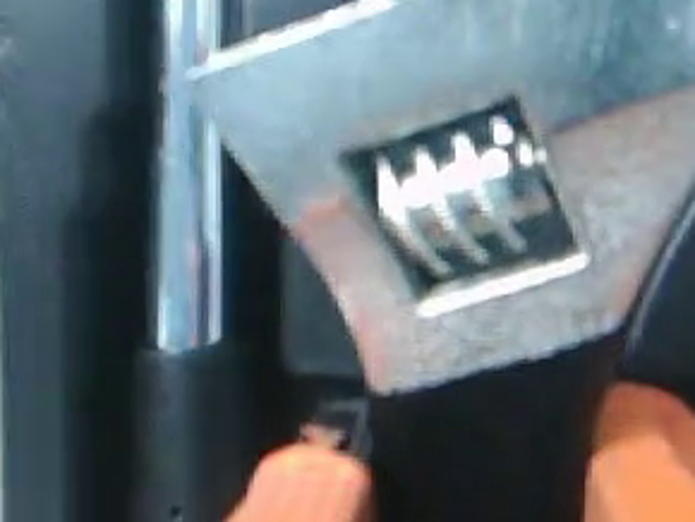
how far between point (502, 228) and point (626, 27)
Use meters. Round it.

0.02 m

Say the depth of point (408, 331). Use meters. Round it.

0.10 m

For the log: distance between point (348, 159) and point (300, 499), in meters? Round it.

0.03 m

